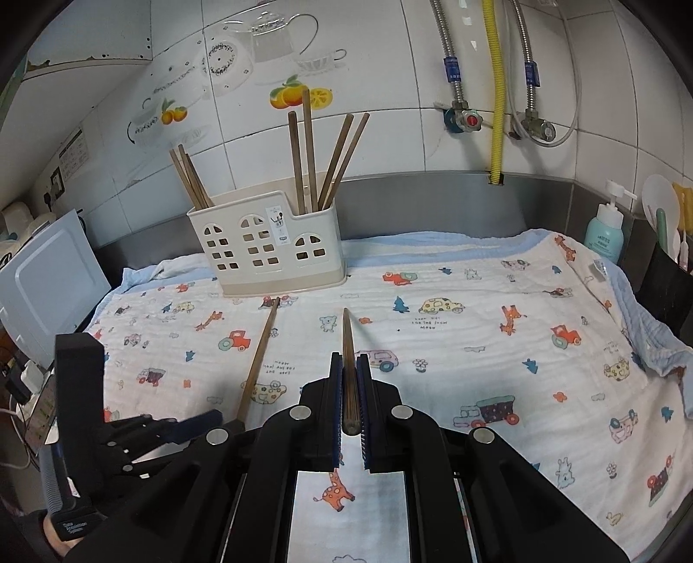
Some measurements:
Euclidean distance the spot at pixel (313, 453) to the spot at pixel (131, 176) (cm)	64.8
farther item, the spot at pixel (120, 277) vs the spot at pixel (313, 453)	spot at pixel (120, 277)
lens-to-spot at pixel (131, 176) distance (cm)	40.0
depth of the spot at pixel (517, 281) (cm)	30.5
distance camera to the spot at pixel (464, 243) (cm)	40.9
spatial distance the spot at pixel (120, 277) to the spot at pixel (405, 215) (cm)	72.7
